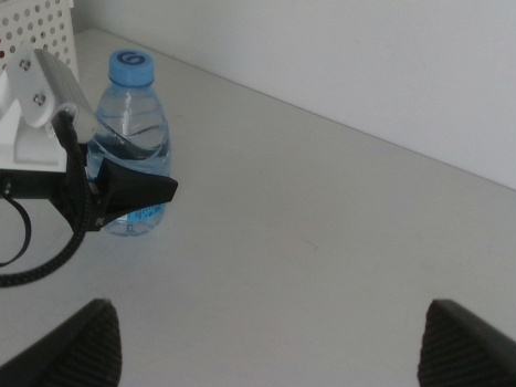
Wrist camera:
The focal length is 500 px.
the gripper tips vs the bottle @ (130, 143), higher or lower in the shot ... lower
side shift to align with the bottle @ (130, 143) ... 10 cm to the left
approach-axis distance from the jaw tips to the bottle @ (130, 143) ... 29 cm
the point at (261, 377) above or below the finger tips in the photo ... below
